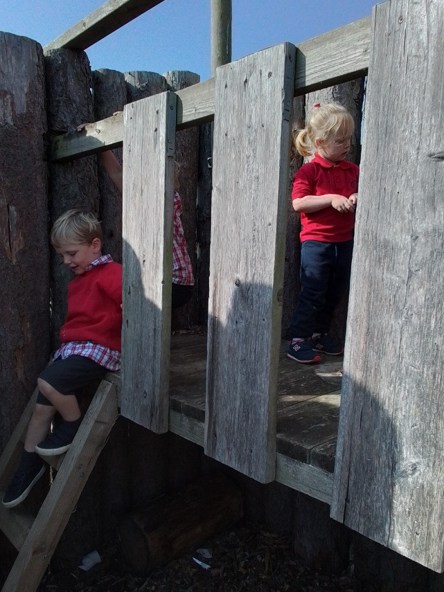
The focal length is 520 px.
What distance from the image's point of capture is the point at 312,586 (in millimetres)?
3078

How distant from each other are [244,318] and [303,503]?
2048 millimetres

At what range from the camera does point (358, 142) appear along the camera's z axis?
10.6ft

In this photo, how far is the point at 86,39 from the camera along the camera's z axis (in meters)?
2.86

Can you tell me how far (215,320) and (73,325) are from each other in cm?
109

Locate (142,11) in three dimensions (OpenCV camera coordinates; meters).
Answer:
(-0.41, -1.46, 2.73)

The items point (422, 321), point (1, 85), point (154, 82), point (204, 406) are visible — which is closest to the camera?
point (422, 321)

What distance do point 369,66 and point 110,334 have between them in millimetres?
1763

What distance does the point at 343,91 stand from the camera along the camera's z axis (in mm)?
3125

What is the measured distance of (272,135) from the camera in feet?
5.23

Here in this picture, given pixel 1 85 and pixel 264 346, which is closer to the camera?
pixel 264 346

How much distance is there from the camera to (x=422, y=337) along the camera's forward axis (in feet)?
4.18

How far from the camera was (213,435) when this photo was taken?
6.29 feet

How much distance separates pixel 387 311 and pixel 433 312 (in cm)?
12

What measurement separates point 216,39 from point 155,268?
295cm

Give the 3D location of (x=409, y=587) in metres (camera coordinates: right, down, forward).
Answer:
(1.04, 1.62, 2.87)

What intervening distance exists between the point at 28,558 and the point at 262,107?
6.98ft

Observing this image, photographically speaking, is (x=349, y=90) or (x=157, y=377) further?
(x=349, y=90)

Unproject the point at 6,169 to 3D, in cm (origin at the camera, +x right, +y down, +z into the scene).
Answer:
(-113, -66, 273)

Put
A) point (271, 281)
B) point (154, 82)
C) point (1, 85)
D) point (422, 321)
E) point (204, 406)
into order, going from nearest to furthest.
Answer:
1. point (422, 321)
2. point (271, 281)
3. point (204, 406)
4. point (1, 85)
5. point (154, 82)

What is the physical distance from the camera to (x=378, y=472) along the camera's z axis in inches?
54.6

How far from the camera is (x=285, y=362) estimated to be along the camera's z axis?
293 cm
